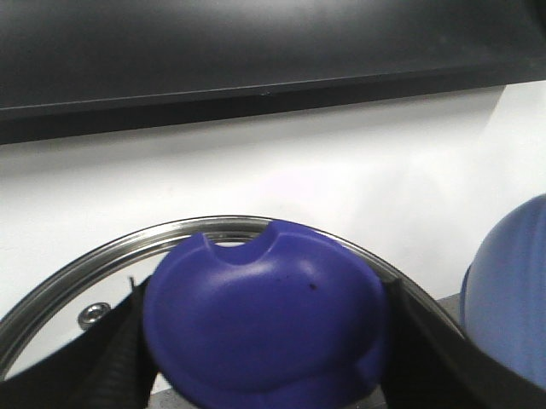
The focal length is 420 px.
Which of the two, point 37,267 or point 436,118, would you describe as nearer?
point 37,267

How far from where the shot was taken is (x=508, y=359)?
0.601ft

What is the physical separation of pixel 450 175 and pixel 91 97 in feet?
1.267

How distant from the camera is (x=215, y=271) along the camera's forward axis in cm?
9.9

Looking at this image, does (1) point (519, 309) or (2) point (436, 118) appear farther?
(2) point (436, 118)

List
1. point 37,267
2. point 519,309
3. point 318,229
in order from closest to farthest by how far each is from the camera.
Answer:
1. point 519,309
2. point 37,267
3. point 318,229

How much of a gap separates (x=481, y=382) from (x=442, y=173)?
43.7cm

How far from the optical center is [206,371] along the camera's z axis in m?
0.090

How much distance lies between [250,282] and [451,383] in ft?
0.152

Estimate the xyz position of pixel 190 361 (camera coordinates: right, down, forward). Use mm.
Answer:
(-18, 37, 90)

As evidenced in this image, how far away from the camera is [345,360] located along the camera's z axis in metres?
0.095

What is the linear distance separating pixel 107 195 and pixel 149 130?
62 mm

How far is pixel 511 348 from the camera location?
18.4 centimetres

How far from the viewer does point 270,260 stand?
10.3 centimetres

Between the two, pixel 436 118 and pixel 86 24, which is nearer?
pixel 86 24

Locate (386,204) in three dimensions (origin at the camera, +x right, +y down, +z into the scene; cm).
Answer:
(12.2, 1.9, 45.8)

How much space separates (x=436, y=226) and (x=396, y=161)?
0.381 ft

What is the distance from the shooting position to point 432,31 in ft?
1.105

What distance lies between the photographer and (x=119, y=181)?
33.6cm

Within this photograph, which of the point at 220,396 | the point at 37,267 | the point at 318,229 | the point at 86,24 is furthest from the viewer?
the point at 318,229

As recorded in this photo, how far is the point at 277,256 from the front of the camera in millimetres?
103

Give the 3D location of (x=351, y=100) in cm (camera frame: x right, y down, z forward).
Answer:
(6.0, -6.7, 32.4)

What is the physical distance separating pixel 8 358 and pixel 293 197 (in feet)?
0.939
